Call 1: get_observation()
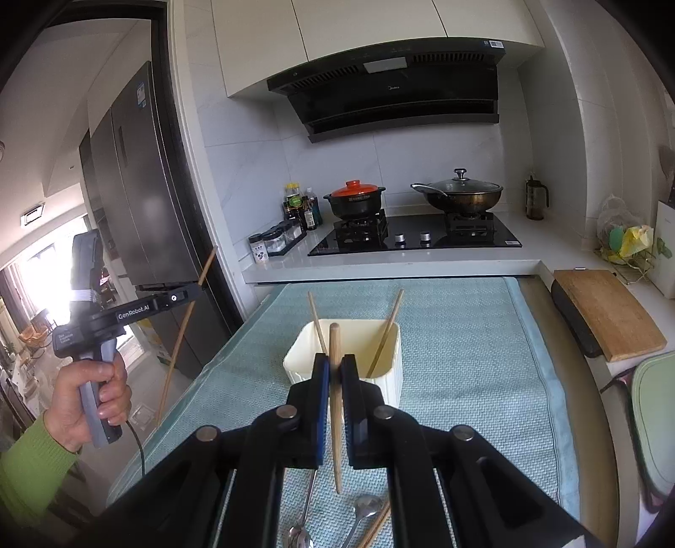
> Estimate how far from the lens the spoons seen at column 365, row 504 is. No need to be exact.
252 mm
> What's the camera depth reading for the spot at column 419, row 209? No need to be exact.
1168 mm
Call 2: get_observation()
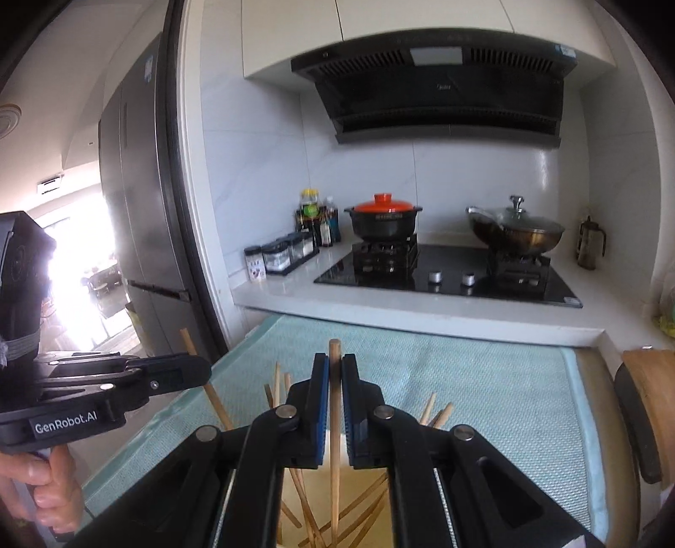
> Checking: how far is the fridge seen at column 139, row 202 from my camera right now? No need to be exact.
760 mm
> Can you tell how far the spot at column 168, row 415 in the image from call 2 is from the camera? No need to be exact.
380 mm
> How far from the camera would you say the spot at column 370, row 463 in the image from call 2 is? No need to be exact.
66 mm
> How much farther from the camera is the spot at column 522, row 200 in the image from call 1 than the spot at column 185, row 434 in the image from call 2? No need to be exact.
596 mm
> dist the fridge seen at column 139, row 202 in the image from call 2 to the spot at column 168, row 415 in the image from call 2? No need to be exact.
823 mm
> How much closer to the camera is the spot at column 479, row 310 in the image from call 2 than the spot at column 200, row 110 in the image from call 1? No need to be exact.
171 mm
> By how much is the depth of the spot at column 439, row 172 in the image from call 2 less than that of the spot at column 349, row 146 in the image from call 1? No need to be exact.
243 mm
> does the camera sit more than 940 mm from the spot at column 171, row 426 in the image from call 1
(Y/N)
N
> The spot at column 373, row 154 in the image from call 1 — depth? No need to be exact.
1101 mm
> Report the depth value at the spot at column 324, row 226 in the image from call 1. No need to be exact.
1255 mm
